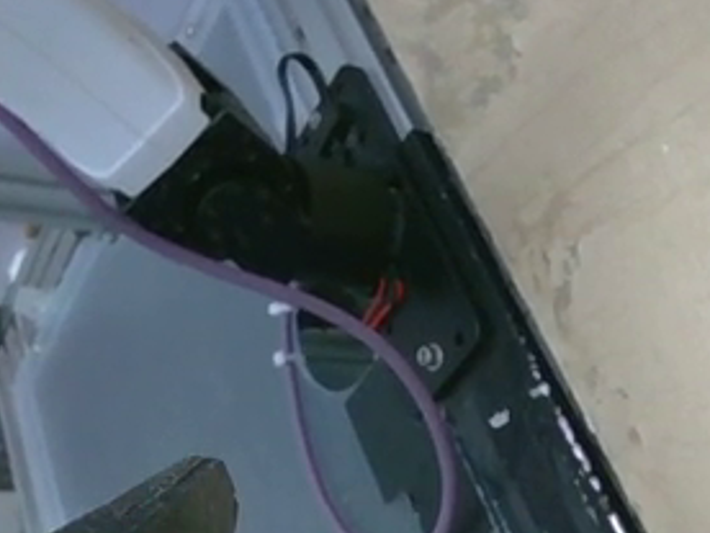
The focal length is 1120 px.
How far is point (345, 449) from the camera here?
24.06 inches

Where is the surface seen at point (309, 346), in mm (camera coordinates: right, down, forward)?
(-24, 46, 647)

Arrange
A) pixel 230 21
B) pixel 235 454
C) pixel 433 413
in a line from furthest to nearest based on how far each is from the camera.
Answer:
pixel 230 21 > pixel 235 454 > pixel 433 413

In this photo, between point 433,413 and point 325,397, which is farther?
point 325,397

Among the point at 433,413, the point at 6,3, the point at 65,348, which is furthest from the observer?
the point at 65,348

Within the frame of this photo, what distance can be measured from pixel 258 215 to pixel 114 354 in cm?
41.1

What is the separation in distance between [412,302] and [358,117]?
11.8 cm

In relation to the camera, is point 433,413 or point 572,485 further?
point 433,413

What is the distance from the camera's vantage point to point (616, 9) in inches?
18.87

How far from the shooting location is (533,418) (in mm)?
492

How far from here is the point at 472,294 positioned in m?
0.529

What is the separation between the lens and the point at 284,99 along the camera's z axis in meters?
0.690

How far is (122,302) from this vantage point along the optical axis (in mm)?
881

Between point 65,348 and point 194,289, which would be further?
point 65,348

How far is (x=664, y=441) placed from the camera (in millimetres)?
432

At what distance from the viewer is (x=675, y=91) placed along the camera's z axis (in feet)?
1.461

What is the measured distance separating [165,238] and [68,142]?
6.0 centimetres

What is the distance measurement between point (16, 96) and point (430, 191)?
7.98 inches

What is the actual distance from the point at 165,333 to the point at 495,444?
0.361 metres

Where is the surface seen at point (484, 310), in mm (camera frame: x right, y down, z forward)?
(62, 21, 523)

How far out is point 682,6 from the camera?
446 millimetres

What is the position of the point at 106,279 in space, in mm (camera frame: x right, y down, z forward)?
(-188, 12, 910)

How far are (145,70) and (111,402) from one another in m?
0.467
